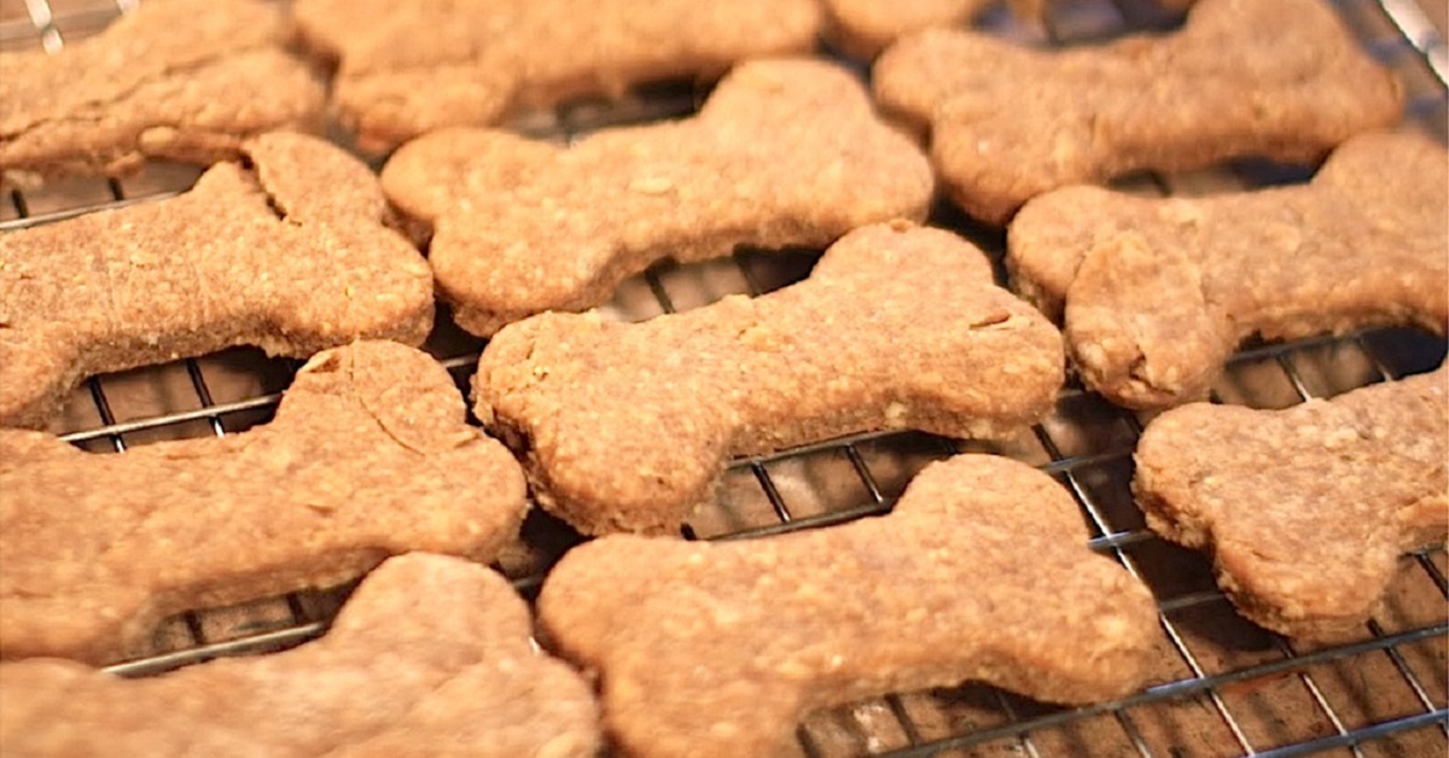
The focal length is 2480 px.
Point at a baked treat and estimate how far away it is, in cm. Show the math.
Pixel: (763, 375)
Endpoints: (494, 432), (1042, 319)
Size in the image = √((1042 − 494)² + (432 − 319)²) = 560 px
True size ≈ 7.8 cm
Depth = focal length × true size / size in the image = 2480 × 7.8 / 560 = 34.5 cm
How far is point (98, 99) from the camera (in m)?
0.368
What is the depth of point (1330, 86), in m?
0.404
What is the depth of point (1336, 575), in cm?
33.4
